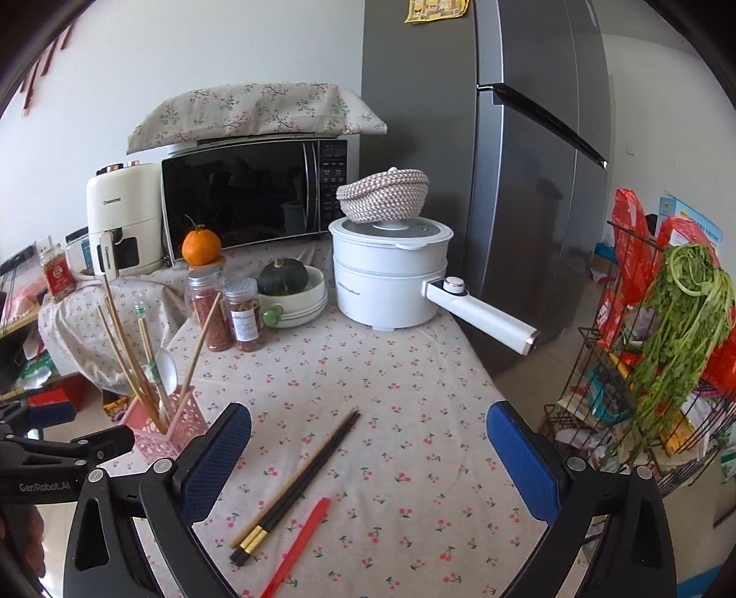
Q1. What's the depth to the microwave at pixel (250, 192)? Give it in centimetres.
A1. 55.4 cm

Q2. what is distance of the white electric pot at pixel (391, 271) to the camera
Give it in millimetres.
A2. 462 mm

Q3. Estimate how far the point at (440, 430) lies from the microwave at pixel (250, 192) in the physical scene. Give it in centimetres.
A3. 60.6 cm

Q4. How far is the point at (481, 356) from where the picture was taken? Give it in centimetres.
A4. 75.8 cm

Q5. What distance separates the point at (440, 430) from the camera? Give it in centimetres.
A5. 34.4 cm

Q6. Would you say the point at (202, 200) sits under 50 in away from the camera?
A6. yes

